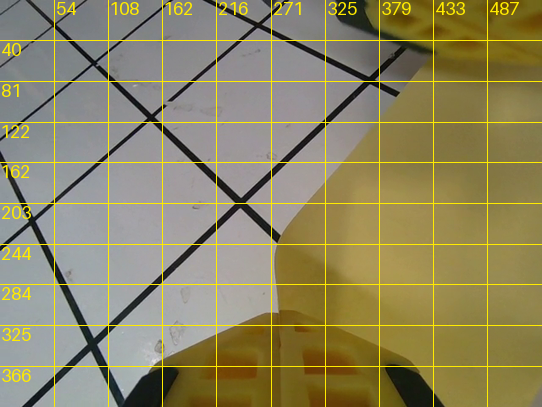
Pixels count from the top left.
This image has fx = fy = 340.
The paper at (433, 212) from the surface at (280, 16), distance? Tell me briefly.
Around 178mm.
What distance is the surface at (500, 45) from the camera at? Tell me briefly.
About 91mm.
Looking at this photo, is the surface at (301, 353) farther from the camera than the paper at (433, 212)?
no
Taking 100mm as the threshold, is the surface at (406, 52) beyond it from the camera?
yes
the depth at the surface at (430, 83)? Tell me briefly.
169mm from the camera.
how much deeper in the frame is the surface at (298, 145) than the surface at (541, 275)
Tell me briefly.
Close to 64mm.
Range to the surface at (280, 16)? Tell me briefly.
Around 235mm.
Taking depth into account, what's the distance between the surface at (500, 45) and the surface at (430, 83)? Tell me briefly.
About 82mm, straight-line.
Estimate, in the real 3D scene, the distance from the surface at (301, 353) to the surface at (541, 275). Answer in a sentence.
That's roughly 101mm.
